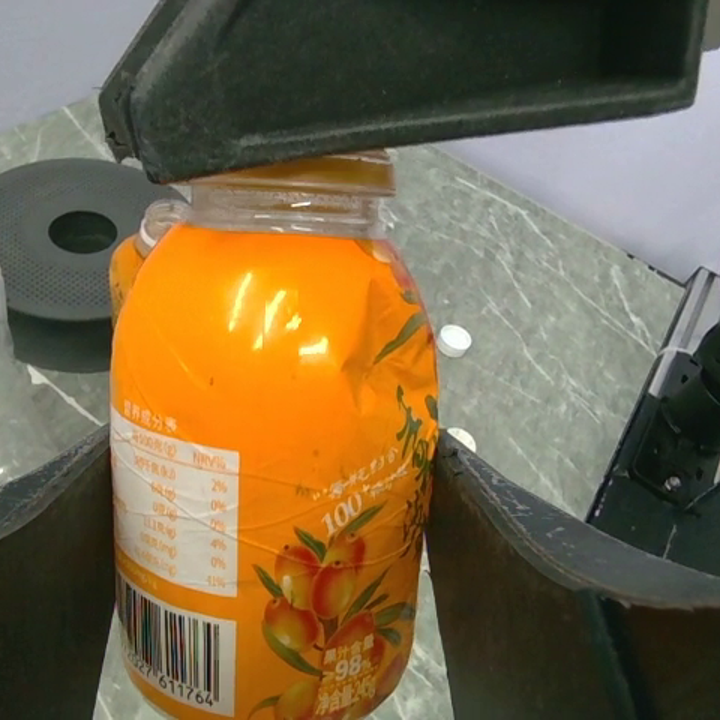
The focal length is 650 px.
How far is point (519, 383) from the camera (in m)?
0.624
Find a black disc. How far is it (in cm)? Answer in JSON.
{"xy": [68, 231], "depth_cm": 55.7}
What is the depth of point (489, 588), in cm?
8.6
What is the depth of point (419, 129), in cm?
9.2
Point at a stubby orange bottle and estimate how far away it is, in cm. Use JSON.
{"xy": [267, 452], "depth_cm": 9.7}
